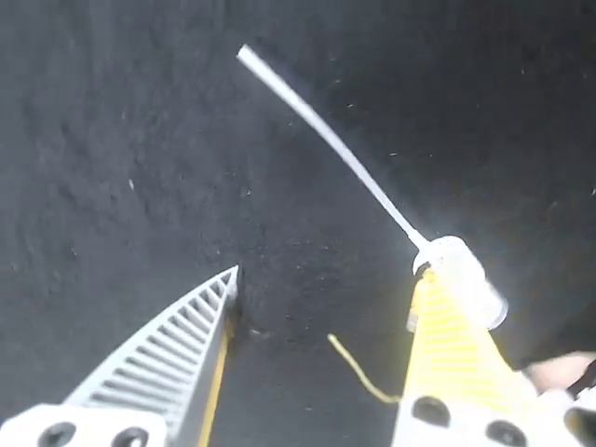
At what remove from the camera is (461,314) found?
107 mm

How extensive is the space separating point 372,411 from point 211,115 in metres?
0.17

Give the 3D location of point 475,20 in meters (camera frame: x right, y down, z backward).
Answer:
(0.066, -0.069, -0.149)

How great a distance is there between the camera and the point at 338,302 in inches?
7.81

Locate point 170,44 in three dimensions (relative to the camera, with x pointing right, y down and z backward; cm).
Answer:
(-4.3, -6.4, -15.6)

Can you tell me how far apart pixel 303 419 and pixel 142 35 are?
200mm

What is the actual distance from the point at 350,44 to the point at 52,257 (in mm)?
160

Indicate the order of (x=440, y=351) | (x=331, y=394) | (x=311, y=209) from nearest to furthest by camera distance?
(x=440, y=351)
(x=311, y=209)
(x=331, y=394)

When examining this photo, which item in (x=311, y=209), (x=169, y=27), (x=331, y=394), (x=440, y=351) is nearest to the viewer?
(x=440, y=351)

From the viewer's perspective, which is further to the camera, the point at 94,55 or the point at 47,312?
the point at 47,312

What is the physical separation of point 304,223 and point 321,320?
5.2 centimetres

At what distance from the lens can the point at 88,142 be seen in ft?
0.57

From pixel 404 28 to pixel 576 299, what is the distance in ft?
0.47

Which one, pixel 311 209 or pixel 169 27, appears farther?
pixel 311 209

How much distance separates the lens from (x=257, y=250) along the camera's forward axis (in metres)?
0.19

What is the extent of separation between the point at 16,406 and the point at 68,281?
9.4cm

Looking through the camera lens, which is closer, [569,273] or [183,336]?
[183,336]

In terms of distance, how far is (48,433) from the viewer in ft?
0.23

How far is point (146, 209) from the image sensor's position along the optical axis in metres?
0.18

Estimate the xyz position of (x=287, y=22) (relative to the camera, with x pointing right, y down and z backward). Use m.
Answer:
(0.000, -0.070, -0.152)

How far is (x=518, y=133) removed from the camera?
0.538 ft

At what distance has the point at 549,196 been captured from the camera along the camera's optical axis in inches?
6.84

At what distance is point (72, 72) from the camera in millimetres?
162
